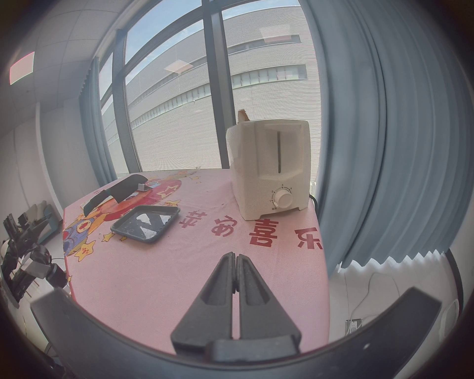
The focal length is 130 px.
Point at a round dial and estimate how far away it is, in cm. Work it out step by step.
Pixel: (282, 199)
Opposite edges: (272, 196), (292, 199)
Apparent span = √((292 − 272)² + (199 − 196)²) = 20 px
Real span ≈ 3.3 cm
Distance from the camera = focal length × real span ÷ apparent span = 130 × 3.3 ÷ 20 = 21.4 cm
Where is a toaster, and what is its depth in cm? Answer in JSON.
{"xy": [269, 153], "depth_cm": 18.3}
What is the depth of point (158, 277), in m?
0.130
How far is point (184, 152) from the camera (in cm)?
104.2
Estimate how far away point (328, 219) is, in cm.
57.0
